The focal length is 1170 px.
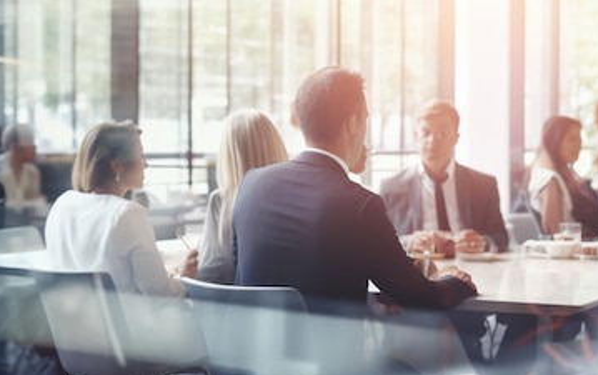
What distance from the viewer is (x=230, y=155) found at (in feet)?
13.2

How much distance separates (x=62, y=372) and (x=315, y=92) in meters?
1.93

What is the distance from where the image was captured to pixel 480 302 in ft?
11.2

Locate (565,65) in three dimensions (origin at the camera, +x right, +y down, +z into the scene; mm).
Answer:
(2404, -1097, 10656)

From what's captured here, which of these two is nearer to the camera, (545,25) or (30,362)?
(30,362)

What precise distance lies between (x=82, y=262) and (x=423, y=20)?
18.0 ft

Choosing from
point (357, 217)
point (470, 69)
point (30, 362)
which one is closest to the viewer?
point (357, 217)

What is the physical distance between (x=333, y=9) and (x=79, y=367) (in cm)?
518

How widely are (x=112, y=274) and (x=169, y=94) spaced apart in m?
6.30

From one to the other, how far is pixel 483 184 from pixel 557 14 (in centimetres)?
521

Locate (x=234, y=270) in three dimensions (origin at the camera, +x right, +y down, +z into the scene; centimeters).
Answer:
(-21, 27, 385)

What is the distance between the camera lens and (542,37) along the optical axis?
10027 mm

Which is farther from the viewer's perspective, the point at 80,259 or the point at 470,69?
the point at 470,69

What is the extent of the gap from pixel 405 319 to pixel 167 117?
5.74 metres

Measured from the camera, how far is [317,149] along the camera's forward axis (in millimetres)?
3348

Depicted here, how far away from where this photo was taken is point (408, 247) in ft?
14.6

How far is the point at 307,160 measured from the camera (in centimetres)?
330

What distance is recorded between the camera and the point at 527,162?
9.62 m

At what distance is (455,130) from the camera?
515cm

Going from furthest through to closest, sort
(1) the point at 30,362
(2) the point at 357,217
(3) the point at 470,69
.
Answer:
(3) the point at 470,69, (1) the point at 30,362, (2) the point at 357,217

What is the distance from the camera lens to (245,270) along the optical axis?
338cm

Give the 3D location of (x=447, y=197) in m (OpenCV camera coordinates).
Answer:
(0.65, 0.04, 5.18)

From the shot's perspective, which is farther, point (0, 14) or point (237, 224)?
point (0, 14)
